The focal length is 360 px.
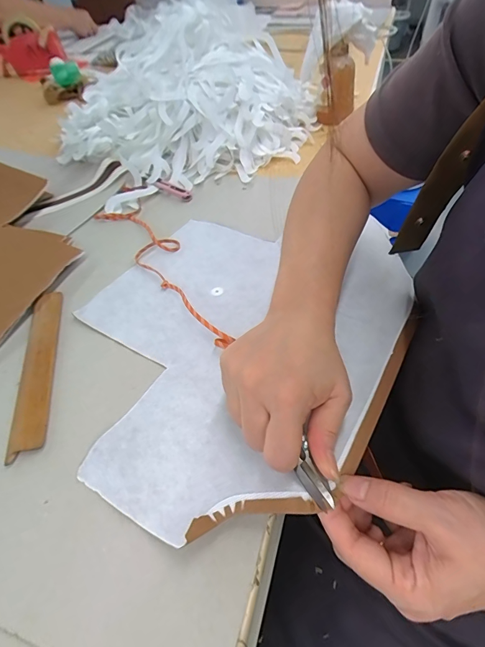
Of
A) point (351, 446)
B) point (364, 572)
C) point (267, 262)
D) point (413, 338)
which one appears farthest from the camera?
point (267, 262)

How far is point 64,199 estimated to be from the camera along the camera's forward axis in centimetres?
53.9

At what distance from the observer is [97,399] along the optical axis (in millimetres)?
307

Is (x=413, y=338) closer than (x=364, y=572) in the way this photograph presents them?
No

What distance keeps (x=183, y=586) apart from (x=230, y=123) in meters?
0.58

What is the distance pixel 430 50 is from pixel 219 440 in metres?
0.32

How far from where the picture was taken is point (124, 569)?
218 mm

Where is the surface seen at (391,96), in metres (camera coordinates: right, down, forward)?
(0.116, -0.177, 0.278)

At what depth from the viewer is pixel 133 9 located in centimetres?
99.3

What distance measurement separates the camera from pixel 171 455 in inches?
10.52

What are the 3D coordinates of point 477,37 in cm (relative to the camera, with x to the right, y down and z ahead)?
(14.0, -17.0, 21.2)

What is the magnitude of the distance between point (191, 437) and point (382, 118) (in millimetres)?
295

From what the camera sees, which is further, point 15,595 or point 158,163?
point 158,163

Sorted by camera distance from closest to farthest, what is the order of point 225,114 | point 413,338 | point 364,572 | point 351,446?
point 364,572 → point 351,446 → point 413,338 → point 225,114

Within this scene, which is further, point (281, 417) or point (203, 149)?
point (203, 149)

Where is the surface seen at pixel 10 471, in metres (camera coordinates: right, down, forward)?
(-0.175, 0.111, 0.269)

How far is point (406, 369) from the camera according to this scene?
0.947 feet

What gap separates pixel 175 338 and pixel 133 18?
43.75 inches

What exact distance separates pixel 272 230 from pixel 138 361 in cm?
28.4

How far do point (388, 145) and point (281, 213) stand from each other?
235 millimetres

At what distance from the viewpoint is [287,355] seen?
235 mm

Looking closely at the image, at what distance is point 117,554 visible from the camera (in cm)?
22.4

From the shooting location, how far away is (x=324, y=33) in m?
0.58
